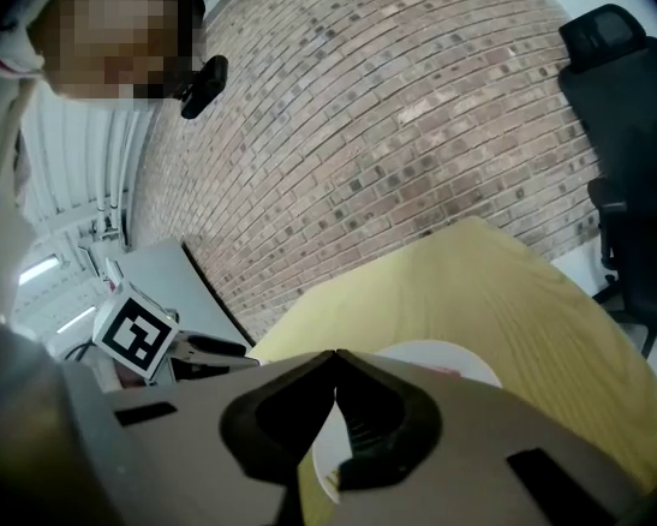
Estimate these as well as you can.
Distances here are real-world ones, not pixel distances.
Pixel (376,312) and pixel (424,316): distance? Tell me briefly. distance from pixel (376,312) to pixel (424,316) is roughly 3.5 inches
Camera-to-pixel (275,227) range? Tell me briefly. By my estimate, pixel (275,227) is 34.4 inches from the camera.
If I'm looking through this camera, how far away is pixel (320,326)? Answer in a sentence. The estimated depth of pixel (320,326) from the camera is 14.3 inches.
